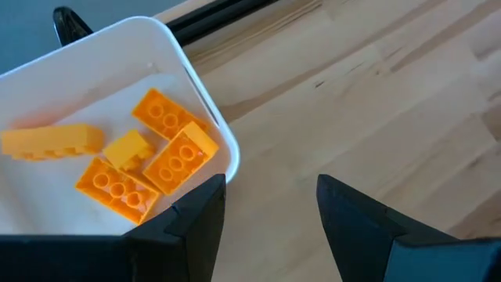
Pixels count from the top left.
The forward offset of the smooth white plastic tray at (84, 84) from the gripper's fingertips along the gripper's pointing direction is 126 millimeters.
My fingers reach the orange block at (159, 113) once I move 95 millimeters to the left, 3 millimeters up and 128 millimeters forward.
The camera is separated from the long yellow-orange block at (61, 141) by 209 millimeters.
In the wrist view, the vertical jog that puts the tool tip in line with the smooth white plastic tray is 28 millimeters up.
Distance from the claw tips to the yellow block at (129, 150) is estimated at 154 millimeters.
Measured against the claw, the smooth white plastic tray lies left.
For the fingers to line up with the long yellow-orange block at (61, 141), the hand should shift 169 millimeters to the left.
